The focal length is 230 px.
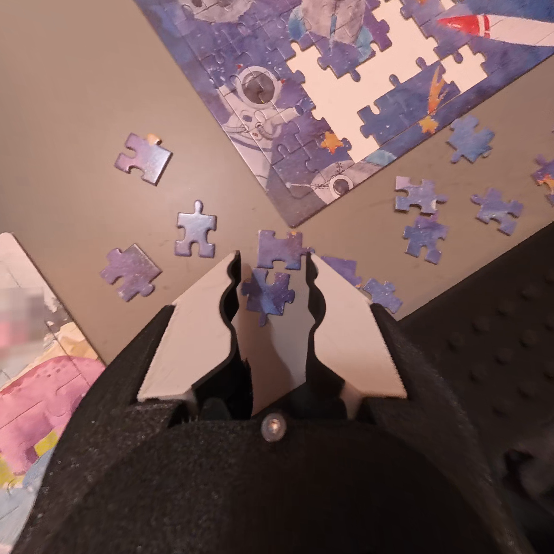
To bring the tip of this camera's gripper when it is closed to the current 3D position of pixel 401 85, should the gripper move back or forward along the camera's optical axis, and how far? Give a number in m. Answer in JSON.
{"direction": "forward", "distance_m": 0.029}

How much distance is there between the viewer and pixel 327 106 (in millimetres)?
178

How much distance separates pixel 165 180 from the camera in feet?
0.548

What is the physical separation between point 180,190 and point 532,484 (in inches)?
13.44

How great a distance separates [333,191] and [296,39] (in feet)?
0.397

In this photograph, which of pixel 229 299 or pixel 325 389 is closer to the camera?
pixel 325 389

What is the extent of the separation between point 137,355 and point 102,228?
13.3 cm

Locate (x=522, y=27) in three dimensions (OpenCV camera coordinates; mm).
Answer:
(201, -205, 191)

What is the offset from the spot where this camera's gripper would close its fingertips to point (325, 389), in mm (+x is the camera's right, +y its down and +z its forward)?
(15, 50, -80)

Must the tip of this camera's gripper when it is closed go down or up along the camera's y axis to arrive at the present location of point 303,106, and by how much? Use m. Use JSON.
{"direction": "up", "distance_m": 0.115}

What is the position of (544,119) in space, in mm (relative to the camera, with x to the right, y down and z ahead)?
(218, -129, 190)

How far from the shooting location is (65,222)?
0.526 ft

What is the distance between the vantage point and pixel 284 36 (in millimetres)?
177

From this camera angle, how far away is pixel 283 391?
6.52 inches

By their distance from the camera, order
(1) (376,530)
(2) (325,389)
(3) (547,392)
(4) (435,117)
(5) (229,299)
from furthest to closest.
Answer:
(4) (435,117)
(3) (547,392)
(5) (229,299)
(2) (325,389)
(1) (376,530)

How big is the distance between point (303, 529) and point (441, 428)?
39mm

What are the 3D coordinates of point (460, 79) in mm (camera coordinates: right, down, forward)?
(147, -158, 186)

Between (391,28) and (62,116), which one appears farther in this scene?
(391,28)

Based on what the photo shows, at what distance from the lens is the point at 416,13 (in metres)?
0.185

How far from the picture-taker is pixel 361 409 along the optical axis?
64 millimetres

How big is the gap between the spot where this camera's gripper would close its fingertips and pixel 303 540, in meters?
0.128

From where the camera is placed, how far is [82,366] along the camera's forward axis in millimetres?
156

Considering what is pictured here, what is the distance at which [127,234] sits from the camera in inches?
6.44

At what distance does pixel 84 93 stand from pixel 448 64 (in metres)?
0.277

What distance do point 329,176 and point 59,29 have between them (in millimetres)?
218

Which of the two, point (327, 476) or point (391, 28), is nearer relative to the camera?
point (327, 476)

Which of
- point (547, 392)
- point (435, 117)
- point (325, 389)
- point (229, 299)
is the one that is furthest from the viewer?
point (435, 117)
